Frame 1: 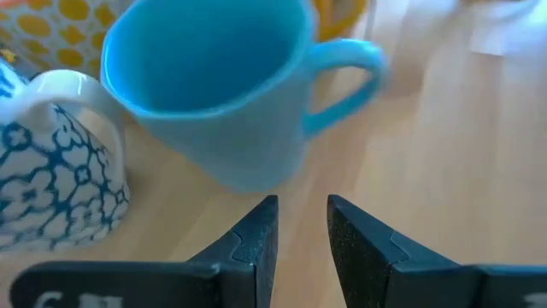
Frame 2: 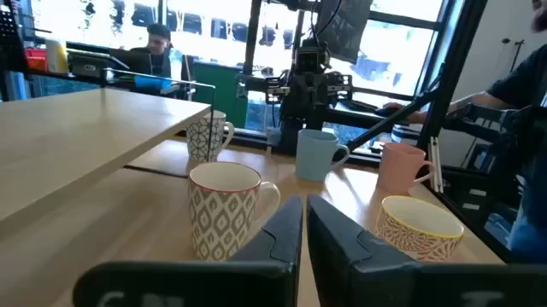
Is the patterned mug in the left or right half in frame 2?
right
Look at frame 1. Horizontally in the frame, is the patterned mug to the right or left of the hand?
left
